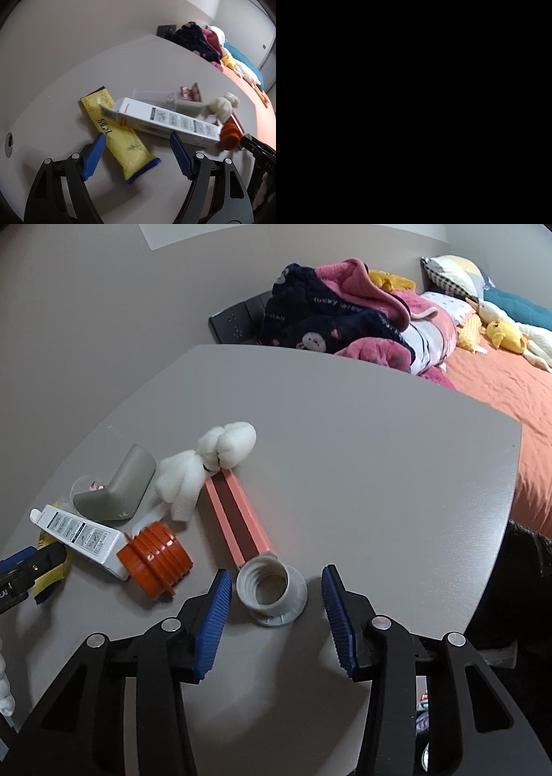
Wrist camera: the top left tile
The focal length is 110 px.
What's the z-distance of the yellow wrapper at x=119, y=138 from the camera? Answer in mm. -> 114
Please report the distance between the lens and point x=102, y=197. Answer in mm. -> 92
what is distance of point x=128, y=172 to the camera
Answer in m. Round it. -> 0.09
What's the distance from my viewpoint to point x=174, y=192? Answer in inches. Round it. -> 4
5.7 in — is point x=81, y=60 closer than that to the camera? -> nope
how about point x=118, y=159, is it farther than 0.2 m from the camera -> nope
